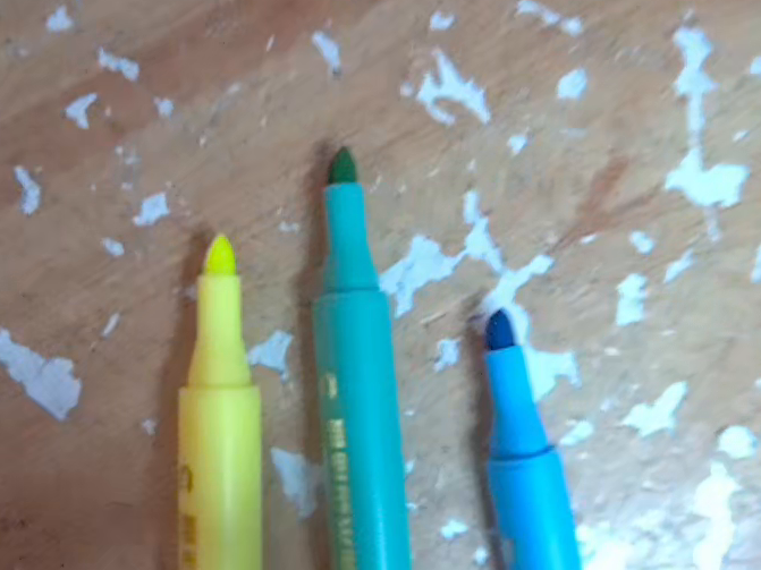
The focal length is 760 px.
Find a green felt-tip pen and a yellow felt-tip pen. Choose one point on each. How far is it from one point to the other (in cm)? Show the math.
Green felt-tip pen: pixel (362, 432), depth ≈ 14.2 cm
Yellow felt-tip pen: pixel (218, 399), depth ≈ 13.9 cm
Gap in the image plane ≈ 2.7 cm
Depth gap = 14.2 − 13.9 = 0.3 cm
Distance = √(gap in the image plane² + depth gap²) = √(2.7² + 0.3²) = 2.7 cm
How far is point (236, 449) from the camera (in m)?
0.140
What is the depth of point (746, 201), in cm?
16.3
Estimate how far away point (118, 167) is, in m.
0.149
